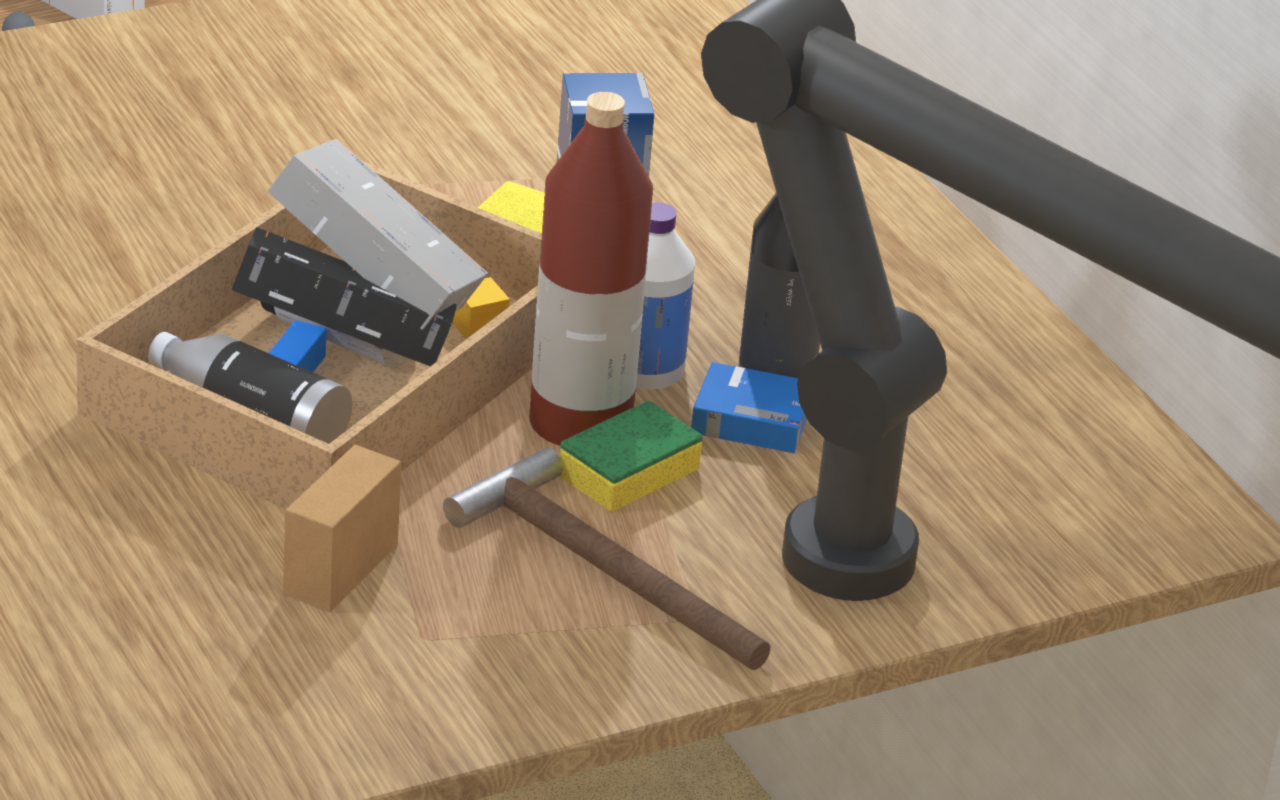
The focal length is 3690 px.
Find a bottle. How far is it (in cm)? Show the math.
Pixel: (257, 382)
Edges: (157, 335), (349, 420)
Apparent size = sqrt((349 - 157)^2 + (420 - 335)^2) = 210 px
Real size: about 18.4 cm
Distance = focal length * real size / apparent size = 3690 * 18.4 / 210 = 323.3 cm
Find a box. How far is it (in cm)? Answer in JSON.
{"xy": [749, 408], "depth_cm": 311.3}
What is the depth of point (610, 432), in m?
3.06
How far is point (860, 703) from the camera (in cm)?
385.3
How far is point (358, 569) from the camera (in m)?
2.91
